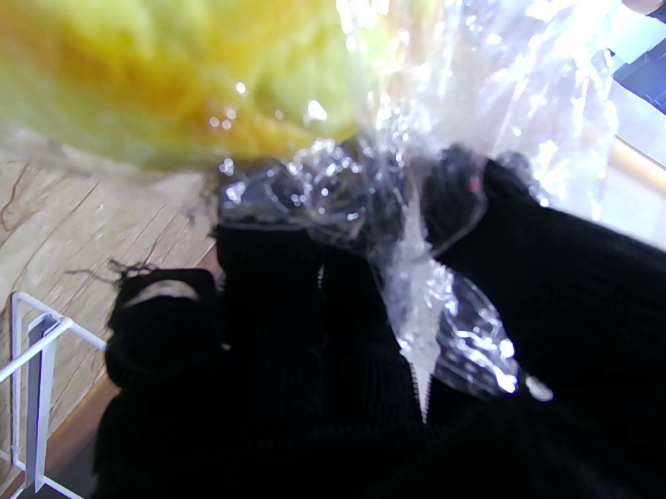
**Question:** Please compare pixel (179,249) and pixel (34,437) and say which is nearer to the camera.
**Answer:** pixel (34,437)

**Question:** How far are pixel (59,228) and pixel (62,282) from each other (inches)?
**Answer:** 2.0 inches

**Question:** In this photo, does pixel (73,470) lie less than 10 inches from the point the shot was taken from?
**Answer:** no

